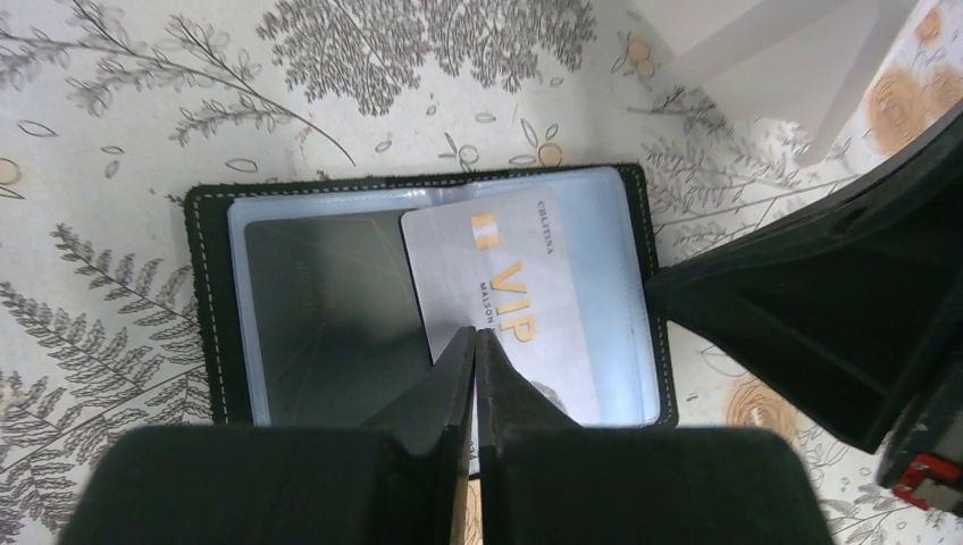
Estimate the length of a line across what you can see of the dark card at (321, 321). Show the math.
Real size ~ 4.6 cm
Edges: (256, 330), (416, 309)
Apparent size = sqrt((416 - 256)**2 + (330 - 309)**2) = 161 px
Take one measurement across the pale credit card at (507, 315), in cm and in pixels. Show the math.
Real size ~ 5.2 cm
Edges: (427, 332), (575, 302)
Apparent size = sqrt((575 - 427)**2 + (332 - 302)**2) = 151 px
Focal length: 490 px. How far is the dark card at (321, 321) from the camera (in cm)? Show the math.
Depth = focal length * real size / apparent size = 490 * 4.6 / 161 = 14.0 cm
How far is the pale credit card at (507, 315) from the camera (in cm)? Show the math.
Depth = focal length * real size / apparent size = 490 * 5.2 / 151 = 16.9 cm
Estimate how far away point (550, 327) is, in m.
0.166
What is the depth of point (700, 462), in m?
0.032
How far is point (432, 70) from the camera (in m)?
0.167
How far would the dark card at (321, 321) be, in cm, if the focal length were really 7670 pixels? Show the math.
Depth = focal length * real size / apparent size = 7670 * 4.6 / 161 = 219.1 cm
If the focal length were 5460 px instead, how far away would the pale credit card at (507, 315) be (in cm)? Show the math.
Depth = focal length * real size / apparent size = 5460 * 5.2 / 151 = 188.0 cm
